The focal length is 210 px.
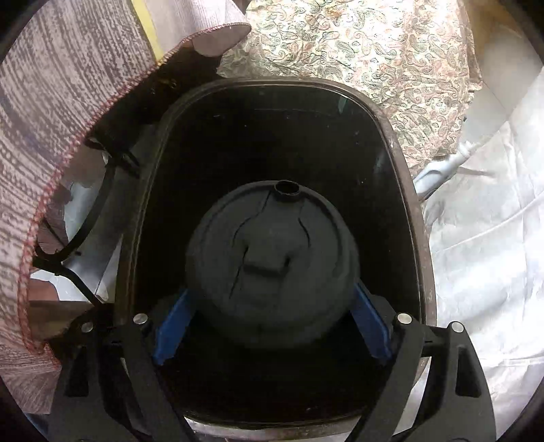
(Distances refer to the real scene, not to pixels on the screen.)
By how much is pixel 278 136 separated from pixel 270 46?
11.30 inches

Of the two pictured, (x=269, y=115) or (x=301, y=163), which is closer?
(x=269, y=115)

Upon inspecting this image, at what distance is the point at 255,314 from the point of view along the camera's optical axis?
72mm

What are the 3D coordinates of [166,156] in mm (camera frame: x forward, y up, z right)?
(160, 56, -93)

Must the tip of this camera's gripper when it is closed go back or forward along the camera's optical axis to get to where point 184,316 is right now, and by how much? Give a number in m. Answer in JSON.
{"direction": "back", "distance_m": 0.050}

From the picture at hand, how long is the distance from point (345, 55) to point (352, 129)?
0.268m

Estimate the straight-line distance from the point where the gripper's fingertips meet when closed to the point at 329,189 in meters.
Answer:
0.191

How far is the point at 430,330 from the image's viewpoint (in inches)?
2.50

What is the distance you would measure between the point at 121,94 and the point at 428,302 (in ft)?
0.742

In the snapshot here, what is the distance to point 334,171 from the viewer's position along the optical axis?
0.852 feet

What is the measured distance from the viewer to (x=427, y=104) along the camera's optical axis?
316mm

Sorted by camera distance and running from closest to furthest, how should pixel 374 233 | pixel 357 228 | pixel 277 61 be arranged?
pixel 374 233 → pixel 357 228 → pixel 277 61

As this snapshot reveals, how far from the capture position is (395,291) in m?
0.133

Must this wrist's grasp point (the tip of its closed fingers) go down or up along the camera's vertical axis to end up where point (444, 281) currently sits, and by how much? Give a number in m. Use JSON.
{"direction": "down", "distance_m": 0.049}

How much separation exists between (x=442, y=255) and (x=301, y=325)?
0.955 ft

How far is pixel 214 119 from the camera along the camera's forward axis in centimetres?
20.8

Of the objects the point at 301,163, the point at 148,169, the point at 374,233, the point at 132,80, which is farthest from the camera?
the point at 301,163

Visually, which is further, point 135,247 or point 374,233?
point 374,233

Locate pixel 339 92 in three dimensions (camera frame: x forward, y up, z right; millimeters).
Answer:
(183, 134, 71)

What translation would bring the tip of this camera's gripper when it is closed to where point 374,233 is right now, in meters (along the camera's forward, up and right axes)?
(0.048, 0.025, 0.093)

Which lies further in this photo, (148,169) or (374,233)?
(374,233)

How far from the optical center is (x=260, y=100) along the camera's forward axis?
7.92 inches

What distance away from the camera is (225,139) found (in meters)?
0.238

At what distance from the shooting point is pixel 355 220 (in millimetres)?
219

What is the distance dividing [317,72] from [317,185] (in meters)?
0.293

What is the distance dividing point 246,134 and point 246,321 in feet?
0.736

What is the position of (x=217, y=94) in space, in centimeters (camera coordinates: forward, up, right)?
(18.4, 13.1, -5.7)
